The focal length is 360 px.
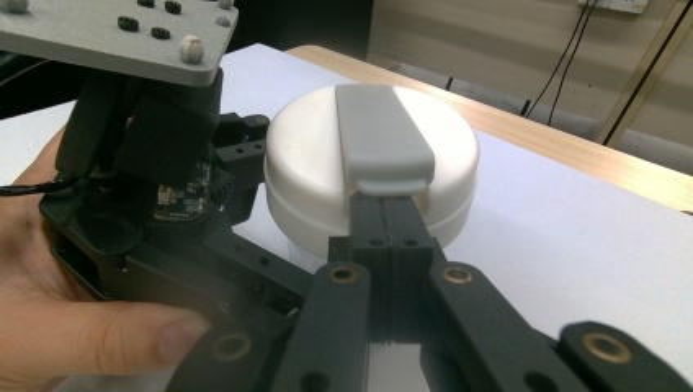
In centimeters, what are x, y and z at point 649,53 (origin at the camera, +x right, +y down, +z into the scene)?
(92.2, -43.3, 107.1)

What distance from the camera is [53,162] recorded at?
0.425 feet

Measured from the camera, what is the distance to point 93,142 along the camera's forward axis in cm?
9.2

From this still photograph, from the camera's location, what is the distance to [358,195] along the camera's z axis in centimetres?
8.9

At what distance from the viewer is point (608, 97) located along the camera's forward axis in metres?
1.187

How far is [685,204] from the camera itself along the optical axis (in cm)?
31.0

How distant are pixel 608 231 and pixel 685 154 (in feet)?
4.629

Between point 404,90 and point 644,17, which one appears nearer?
point 404,90

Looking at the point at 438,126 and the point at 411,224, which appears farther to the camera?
the point at 438,126

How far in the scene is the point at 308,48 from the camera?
22.75 inches

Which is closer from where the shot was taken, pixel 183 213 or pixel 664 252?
pixel 183 213

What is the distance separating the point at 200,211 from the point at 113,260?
0.090 feet

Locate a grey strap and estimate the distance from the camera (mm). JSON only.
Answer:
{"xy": [380, 136], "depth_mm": 97}

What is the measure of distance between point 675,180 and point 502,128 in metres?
0.164

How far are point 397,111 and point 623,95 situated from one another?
4.618ft

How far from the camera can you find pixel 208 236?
0.113 m

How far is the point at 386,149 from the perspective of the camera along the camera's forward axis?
3.56 inches

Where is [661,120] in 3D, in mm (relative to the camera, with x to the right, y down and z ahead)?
(1017, -244, 1139)
